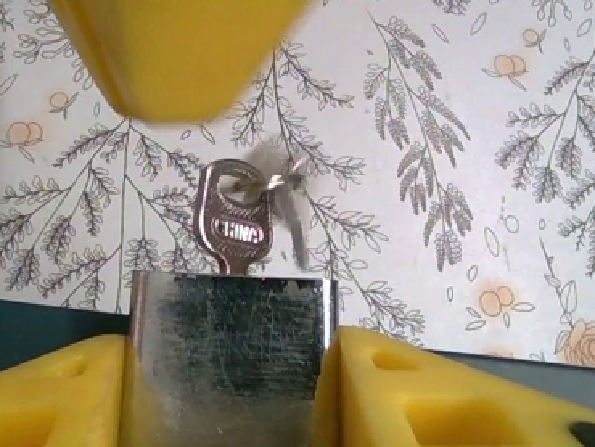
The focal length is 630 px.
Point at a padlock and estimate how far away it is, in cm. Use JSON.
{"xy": [227, 365], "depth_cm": 8.3}
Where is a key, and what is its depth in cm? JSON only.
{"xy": [235, 224], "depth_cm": 9.8}
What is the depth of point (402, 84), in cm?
25.9
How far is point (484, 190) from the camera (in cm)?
24.3
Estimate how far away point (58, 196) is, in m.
0.237
